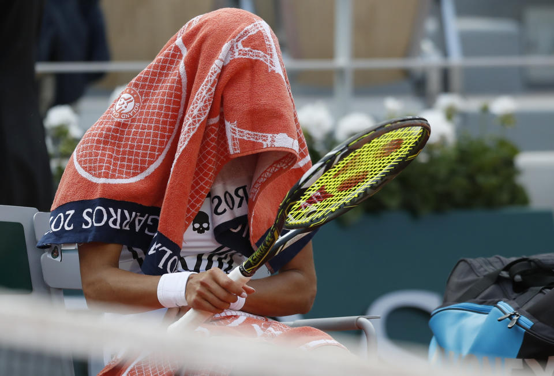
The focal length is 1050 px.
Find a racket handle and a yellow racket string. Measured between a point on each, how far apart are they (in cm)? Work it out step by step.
Racket handle: pixel (201, 315), depth: about 188.6 cm
Yellow racket string: pixel (354, 175), depth: about 200.2 cm
Difference across the image: about 37.8 cm
Depth difference = 200.2 - 188.6 = 11.6 cm
Total distance = sqrt(difference across the image^2 + depth difference^2) = sqrt(37.8^2 + 11.6^2) = 39.5 cm
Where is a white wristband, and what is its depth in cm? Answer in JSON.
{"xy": [173, 289], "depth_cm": 191.7}
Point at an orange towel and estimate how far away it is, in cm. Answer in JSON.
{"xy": [184, 140], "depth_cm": 198.9}
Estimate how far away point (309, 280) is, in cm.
219.1
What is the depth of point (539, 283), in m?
2.265
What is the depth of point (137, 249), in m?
2.088
